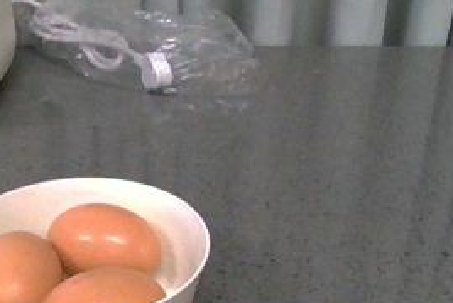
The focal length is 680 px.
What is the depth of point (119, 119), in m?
0.539
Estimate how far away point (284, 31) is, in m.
0.726
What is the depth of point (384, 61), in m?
0.663
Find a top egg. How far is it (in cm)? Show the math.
Location: (92, 236)
Endpoints: (49, 238), (158, 238)
Span in the image = 158 − 49 = 109 px
Physical span ≈ 5.1 cm
Depth = focal length × physical span ÷ span in the image = 680 × 5.1 ÷ 109 = 31.8 cm
